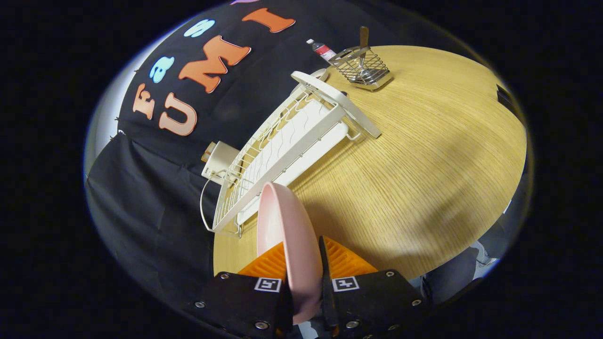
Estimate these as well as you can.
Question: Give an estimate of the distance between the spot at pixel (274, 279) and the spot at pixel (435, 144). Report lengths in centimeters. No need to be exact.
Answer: 20 cm

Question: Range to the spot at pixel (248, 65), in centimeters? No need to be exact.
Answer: 52 cm

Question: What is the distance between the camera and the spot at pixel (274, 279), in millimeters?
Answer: 67 mm

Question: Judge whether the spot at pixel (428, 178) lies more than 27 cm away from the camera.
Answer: no

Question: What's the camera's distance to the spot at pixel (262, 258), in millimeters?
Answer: 100 mm

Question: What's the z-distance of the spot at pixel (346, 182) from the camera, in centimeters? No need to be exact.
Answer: 21 cm

